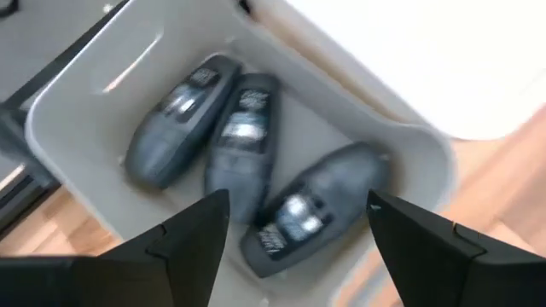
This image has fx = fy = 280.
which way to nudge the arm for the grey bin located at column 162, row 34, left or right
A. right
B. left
B
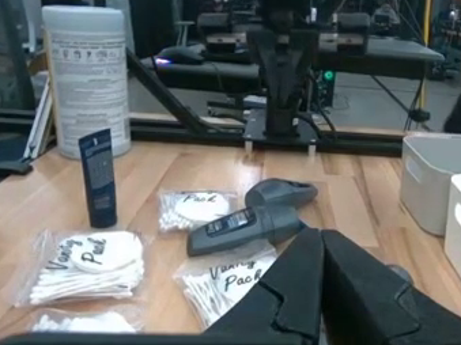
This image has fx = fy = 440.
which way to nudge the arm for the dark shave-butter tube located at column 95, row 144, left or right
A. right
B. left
B
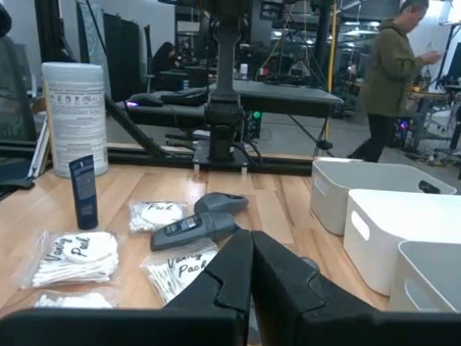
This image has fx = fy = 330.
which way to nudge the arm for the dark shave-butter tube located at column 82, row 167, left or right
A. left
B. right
A
